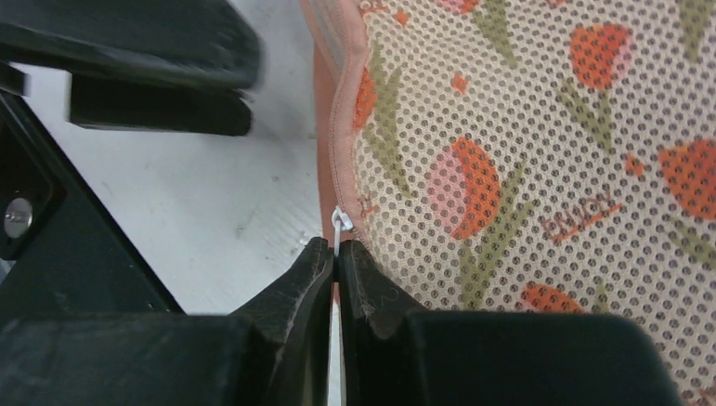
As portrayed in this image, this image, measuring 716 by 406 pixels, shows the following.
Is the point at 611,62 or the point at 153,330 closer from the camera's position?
the point at 153,330

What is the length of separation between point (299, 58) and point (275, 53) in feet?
0.057

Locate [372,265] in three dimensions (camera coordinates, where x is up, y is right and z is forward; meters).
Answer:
(-0.017, 0.004, 0.114)

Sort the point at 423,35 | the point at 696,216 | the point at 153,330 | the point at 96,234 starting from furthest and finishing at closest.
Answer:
the point at 96,234 > the point at 423,35 > the point at 696,216 > the point at 153,330

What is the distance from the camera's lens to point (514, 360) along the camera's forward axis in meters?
0.032

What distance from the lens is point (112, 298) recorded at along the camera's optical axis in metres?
0.250

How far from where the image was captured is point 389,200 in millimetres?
141

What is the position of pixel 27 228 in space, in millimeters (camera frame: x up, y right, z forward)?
(-18, -237, 278)

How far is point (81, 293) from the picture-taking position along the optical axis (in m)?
0.258

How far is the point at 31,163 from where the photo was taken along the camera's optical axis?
0.284 meters

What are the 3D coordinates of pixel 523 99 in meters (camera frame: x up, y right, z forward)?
(0.037, 0.059, 0.145)

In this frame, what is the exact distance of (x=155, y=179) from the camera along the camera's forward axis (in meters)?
0.253

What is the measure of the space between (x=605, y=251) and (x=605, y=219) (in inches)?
0.41

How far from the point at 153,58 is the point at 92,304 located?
9.19 inches

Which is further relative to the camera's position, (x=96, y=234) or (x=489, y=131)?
(x=96, y=234)

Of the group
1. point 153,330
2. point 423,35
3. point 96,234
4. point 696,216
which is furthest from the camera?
point 96,234

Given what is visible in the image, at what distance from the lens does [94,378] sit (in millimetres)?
30

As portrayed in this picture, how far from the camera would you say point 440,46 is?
0.510 feet

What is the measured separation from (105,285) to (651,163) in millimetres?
293

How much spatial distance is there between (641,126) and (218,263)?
0.675 feet

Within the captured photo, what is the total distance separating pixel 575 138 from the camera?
0.457 ft

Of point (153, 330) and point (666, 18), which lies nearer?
point (153, 330)

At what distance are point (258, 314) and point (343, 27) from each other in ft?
0.401
